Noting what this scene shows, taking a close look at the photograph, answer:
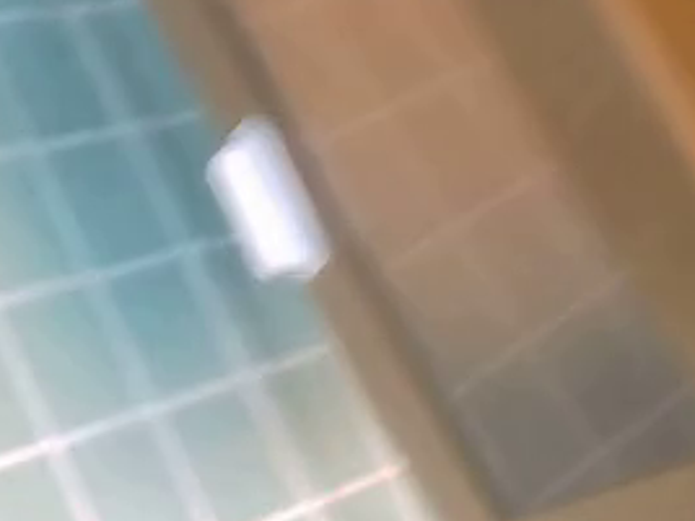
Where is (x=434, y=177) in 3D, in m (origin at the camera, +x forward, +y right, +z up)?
(0.345, 0.019, 0.018)

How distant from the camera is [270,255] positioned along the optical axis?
36.7cm

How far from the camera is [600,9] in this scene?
277mm

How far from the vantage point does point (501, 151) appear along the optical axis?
329mm

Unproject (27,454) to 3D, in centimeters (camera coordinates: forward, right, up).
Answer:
(45.9, -9.5, -5.8)

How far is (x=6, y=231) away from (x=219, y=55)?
144mm

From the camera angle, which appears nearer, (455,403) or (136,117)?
(455,403)

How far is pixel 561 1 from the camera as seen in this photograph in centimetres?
28.3

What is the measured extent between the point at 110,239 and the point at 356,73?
18.4 cm

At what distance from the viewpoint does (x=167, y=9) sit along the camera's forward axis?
386mm

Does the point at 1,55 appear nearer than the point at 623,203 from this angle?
No

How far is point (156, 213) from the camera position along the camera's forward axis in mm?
530

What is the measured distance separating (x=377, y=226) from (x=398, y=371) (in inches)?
1.34

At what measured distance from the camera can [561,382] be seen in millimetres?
331

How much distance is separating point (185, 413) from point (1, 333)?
0.218 feet

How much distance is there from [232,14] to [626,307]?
0.395 ft

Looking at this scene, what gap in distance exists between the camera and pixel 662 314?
292 mm

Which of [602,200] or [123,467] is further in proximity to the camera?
[123,467]

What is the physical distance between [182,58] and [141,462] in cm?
14.8

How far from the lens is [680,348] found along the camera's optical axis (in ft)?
0.96

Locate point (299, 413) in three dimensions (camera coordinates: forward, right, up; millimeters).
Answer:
(529, -16, -52)
